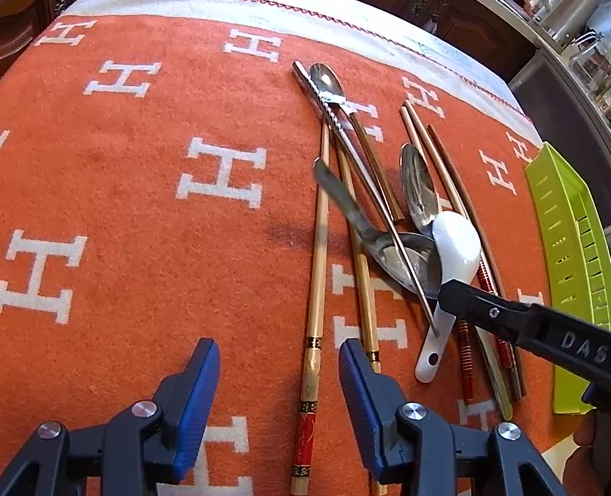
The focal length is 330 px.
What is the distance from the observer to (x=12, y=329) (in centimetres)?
10.3

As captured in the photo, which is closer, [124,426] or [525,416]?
[124,426]

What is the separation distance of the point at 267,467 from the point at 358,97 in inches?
10.45

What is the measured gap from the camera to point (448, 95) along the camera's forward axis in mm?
327

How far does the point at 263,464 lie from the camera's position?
0.12 metres

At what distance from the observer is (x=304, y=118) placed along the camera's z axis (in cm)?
21.9

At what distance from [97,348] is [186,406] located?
7.3 cm

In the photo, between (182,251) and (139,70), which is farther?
(139,70)

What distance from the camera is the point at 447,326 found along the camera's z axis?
0.18 metres

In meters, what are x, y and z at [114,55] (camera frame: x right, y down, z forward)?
(-0.141, -0.151, 0.190)

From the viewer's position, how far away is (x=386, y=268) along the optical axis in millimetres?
182

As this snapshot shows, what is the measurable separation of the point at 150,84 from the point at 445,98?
29.8 centimetres

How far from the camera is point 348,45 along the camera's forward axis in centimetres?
29.7

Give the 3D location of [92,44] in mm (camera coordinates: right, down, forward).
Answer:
(-167, -171, 189)

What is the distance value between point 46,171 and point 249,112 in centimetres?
13.4

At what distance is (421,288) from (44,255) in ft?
0.66

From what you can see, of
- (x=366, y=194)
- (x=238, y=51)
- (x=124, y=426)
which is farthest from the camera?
(x=238, y=51)

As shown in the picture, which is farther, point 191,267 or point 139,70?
point 139,70

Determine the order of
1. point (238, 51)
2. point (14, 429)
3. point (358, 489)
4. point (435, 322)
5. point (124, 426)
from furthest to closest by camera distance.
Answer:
point (238, 51) > point (435, 322) > point (358, 489) > point (14, 429) > point (124, 426)

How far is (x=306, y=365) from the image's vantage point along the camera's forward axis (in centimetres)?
14.6

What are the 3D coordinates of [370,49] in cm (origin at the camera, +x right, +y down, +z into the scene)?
(7.5, -21.7, 30.9)

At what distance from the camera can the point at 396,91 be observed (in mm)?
281

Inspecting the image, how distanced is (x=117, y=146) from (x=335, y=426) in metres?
0.19
